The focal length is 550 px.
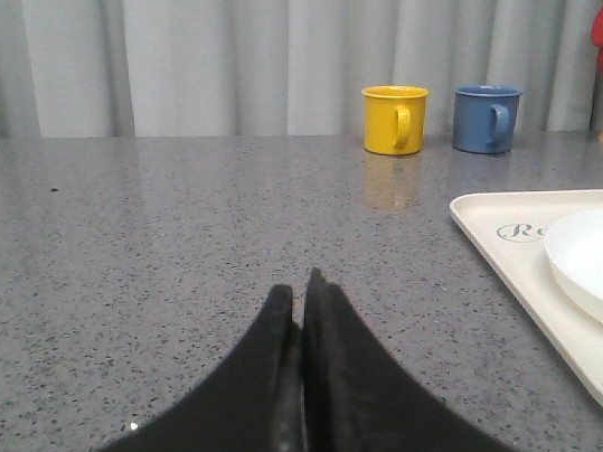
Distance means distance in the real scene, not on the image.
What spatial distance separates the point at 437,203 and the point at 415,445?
42.4 centimetres

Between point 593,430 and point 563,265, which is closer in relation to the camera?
point 593,430

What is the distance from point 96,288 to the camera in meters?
0.34

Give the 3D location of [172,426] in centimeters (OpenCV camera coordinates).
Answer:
(-1.5, 2.4, 6.7)

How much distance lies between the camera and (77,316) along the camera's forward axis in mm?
312

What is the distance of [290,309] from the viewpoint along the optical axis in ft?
0.37

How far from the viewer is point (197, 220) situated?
1.447ft

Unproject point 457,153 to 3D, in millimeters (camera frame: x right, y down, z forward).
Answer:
(179, -83, 628)

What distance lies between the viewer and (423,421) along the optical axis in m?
0.07

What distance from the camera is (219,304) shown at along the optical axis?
0.32 metres

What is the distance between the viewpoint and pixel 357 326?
0.10 m

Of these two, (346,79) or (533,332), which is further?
(346,79)

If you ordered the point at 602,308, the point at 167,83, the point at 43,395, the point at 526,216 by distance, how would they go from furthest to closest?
1. the point at 167,83
2. the point at 526,216
3. the point at 602,308
4. the point at 43,395

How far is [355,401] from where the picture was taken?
7.4cm

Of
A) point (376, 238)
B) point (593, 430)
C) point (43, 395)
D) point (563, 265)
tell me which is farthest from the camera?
point (376, 238)

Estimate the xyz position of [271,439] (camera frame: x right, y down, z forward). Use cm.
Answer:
(-0.3, 2.4, 6.4)

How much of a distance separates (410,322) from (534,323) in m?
0.07

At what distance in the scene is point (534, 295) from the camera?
321mm

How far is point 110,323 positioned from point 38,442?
0.09 metres

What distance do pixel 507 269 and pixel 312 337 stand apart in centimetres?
27.5

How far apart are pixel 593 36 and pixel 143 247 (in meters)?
0.55

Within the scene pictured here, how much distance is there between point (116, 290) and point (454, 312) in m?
0.20
